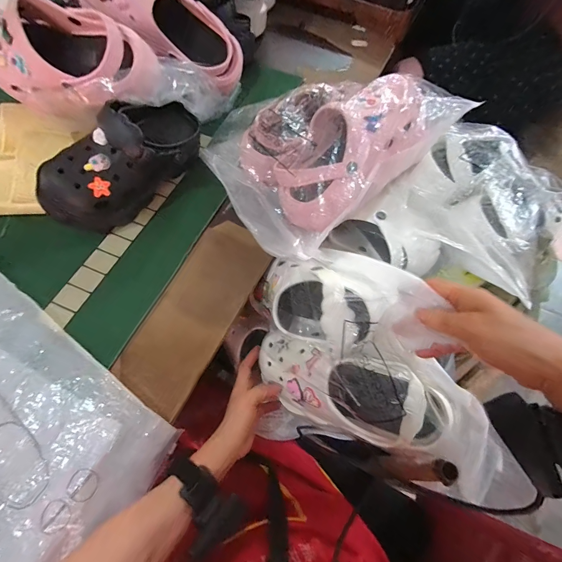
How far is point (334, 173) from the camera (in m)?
0.412
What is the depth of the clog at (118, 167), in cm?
44.1
